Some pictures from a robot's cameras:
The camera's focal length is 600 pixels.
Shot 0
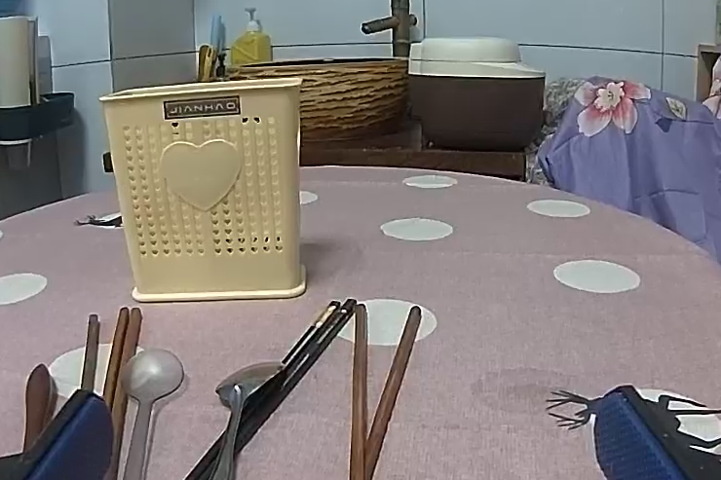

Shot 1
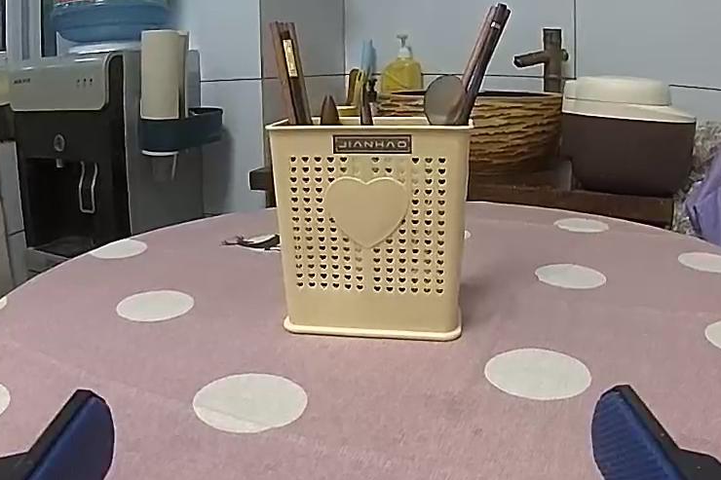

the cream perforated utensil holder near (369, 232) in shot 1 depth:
41.5 centimeters
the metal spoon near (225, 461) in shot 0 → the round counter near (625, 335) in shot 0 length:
25.8 centimeters
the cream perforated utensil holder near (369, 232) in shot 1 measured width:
13.1 centimeters
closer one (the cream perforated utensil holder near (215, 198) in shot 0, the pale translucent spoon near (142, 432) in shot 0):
the pale translucent spoon
